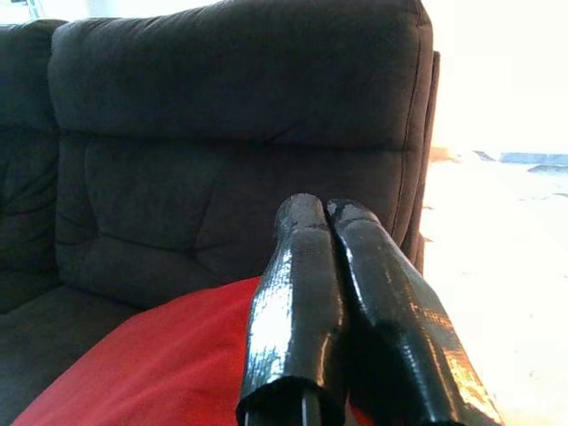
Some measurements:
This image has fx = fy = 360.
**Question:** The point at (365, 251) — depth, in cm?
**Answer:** Somewhere near 6.5 centimeters.

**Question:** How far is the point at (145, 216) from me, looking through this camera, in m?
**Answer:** It's 0.666 meters away.

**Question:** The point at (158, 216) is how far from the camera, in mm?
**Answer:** Approximately 650 millimeters.

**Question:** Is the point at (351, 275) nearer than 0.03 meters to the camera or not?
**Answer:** No

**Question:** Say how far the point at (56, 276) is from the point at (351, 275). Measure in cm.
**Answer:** ~89.5 centimeters

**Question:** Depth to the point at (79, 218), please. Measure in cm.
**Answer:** Looks like 76.8 centimeters.

